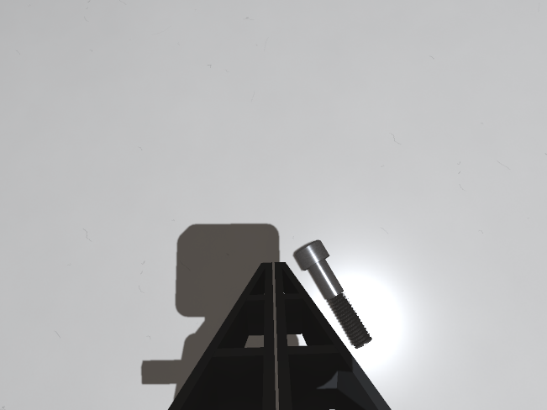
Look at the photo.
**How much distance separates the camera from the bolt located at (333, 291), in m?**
0.184

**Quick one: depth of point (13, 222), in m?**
0.219

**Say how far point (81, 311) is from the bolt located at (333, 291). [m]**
0.135

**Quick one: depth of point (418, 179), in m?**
0.207

